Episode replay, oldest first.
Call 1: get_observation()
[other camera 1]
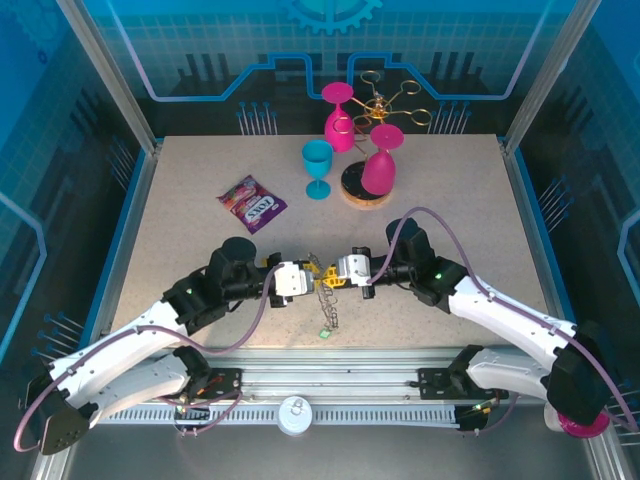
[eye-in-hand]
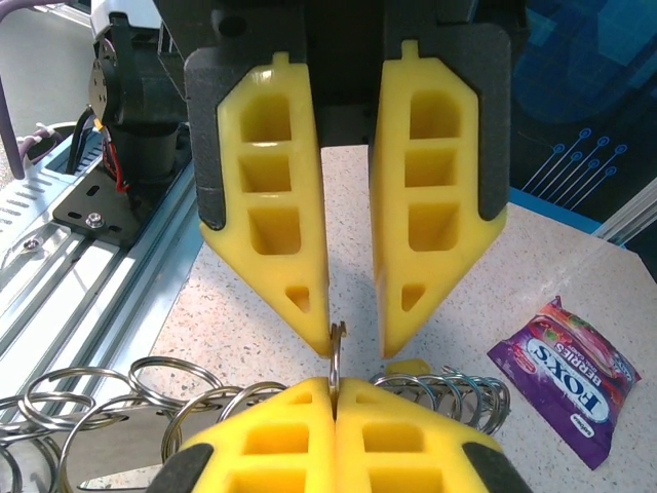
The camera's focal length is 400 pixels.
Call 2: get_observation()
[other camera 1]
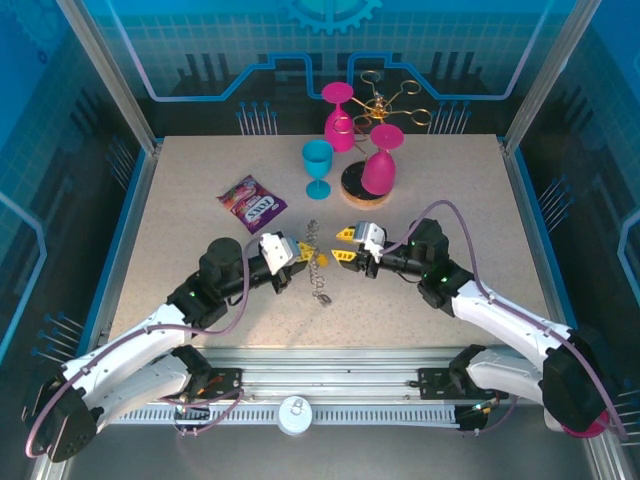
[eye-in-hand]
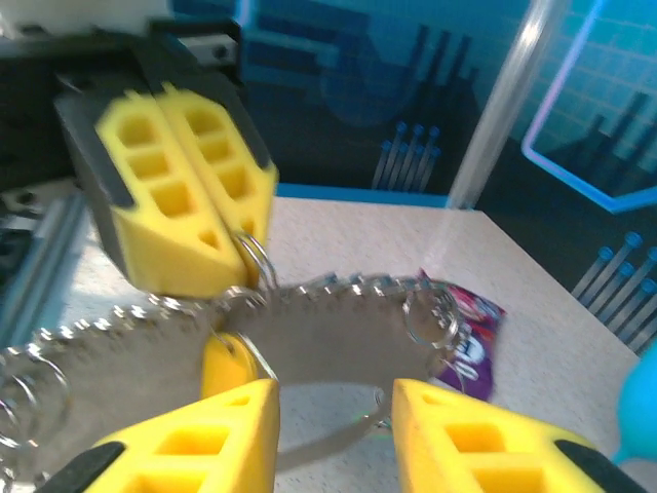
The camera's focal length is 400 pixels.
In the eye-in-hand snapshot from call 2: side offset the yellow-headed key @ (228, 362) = left by 3.1 centimetres
